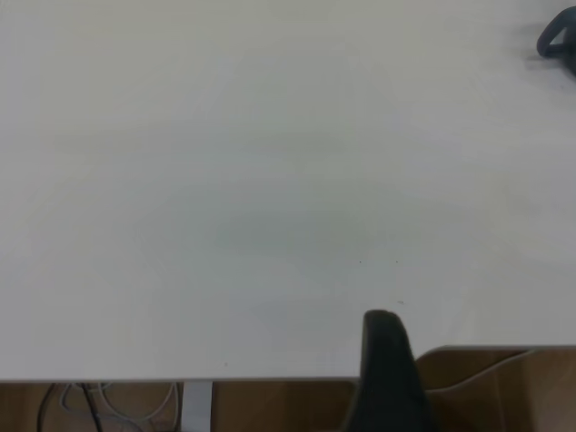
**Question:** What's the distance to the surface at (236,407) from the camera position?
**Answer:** 1.210 m

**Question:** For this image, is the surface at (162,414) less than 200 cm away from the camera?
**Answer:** Yes

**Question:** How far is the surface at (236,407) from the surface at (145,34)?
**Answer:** 0.865 m

